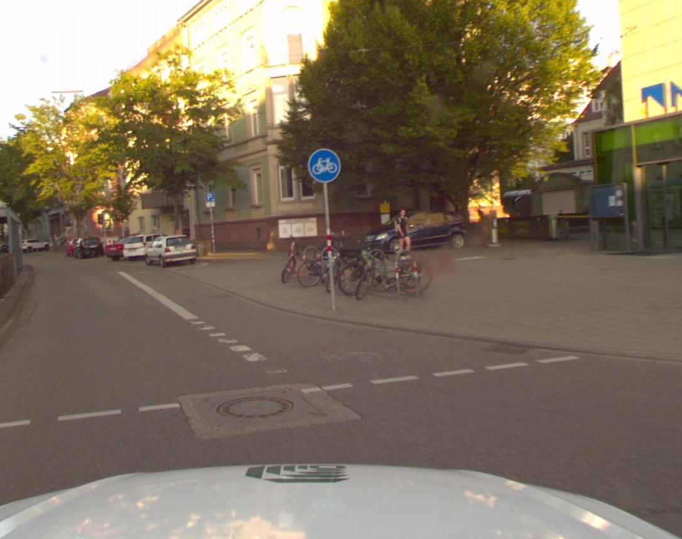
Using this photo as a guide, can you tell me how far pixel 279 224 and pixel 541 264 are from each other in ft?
57.2

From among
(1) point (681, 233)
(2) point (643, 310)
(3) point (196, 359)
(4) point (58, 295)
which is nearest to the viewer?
(3) point (196, 359)

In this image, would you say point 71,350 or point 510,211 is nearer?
point 71,350

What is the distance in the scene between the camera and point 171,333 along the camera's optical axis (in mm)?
9799

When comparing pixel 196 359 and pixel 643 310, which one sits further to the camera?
pixel 643 310

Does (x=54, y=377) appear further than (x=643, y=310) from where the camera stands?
No

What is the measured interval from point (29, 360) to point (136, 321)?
11.4 feet

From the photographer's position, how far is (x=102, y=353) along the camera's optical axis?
823 cm

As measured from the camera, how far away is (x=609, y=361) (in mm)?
7110

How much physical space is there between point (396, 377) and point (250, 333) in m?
3.57

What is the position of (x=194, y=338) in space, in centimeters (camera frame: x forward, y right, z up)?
(930, -229, -103)

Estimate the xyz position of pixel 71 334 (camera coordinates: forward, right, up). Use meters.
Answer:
(9.94, -4.54, -1.07)

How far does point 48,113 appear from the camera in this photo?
4889 cm

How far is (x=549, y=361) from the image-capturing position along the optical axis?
7.16 meters

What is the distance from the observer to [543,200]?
139 ft

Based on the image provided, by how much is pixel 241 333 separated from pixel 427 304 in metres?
3.60

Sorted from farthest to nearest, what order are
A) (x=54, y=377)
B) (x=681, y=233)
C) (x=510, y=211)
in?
(x=510, y=211) > (x=681, y=233) > (x=54, y=377)

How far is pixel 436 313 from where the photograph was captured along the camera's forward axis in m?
10.5

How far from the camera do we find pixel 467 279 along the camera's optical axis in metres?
14.9

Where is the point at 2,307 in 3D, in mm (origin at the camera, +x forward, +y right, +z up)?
(13092, -7580, -840)

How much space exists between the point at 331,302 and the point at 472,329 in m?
4.10

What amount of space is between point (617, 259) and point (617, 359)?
411 inches

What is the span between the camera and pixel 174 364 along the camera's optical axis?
735 cm
